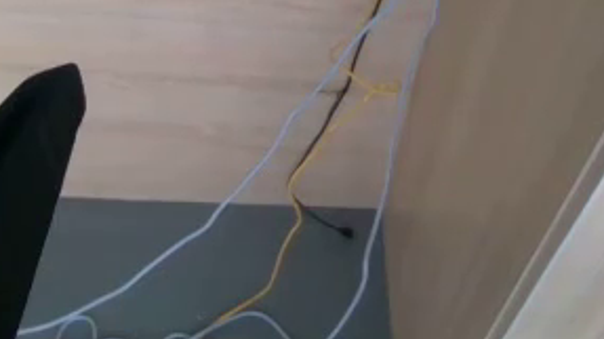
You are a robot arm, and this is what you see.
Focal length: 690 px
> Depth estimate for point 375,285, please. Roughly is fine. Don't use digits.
One hundred twenty-seven centimetres
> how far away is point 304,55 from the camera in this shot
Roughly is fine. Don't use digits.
One hundred seven centimetres
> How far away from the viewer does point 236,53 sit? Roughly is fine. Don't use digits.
One hundred seven centimetres
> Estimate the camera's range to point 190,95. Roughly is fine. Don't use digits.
One hundred fifteen centimetres
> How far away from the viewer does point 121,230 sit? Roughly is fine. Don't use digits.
One hundred thirty-two centimetres
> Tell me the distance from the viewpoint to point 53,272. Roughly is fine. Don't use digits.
One hundred twenty-seven centimetres
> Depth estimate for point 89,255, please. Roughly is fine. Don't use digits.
One hundred twenty-nine centimetres
